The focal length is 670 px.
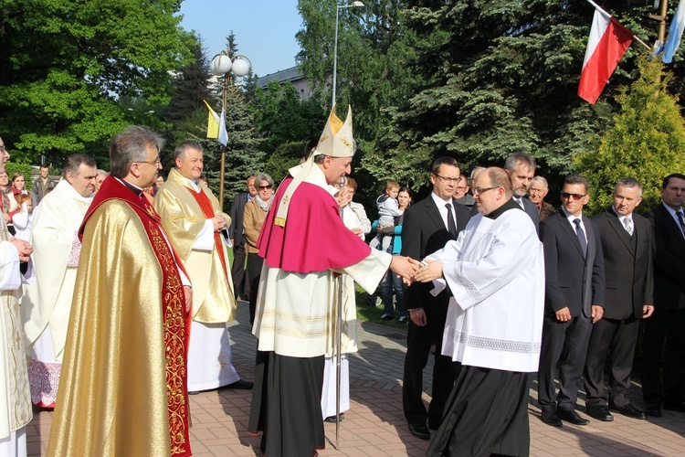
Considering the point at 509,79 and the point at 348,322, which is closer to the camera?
the point at 348,322

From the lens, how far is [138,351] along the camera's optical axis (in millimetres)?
3846

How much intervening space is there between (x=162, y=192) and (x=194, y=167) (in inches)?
15.2

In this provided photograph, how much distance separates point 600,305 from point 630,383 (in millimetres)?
1615

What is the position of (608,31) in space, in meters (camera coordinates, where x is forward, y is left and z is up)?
(10.95, -4.32, 3.19)

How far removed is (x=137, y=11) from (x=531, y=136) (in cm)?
2113

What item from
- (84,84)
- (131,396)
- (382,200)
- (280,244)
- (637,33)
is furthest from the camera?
(84,84)

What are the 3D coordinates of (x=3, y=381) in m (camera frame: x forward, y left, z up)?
(3.68, 1.85, -0.83)

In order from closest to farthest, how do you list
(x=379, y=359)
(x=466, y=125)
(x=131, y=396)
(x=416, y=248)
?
(x=131, y=396)
(x=416, y=248)
(x=379, y=359)
(x=466, y=125)

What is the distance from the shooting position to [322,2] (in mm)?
35156

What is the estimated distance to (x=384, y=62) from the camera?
3241 centimetres

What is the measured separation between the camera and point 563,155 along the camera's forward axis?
48.4 ft

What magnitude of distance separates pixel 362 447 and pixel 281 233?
1845 mm

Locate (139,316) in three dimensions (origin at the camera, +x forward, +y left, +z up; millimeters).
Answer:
(3848, 1158, -502)

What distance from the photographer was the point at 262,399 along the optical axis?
191 inches

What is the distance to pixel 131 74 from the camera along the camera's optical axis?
32188 millimetres

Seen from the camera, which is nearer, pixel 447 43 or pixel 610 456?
pixel 610 456

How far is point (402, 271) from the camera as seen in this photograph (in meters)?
4.86

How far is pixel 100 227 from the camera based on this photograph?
381 centimetres

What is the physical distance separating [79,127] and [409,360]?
2746cm

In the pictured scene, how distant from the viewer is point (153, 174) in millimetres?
4152

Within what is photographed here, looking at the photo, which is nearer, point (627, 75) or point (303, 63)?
point (627, 75)

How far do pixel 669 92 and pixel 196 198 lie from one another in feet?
39.0
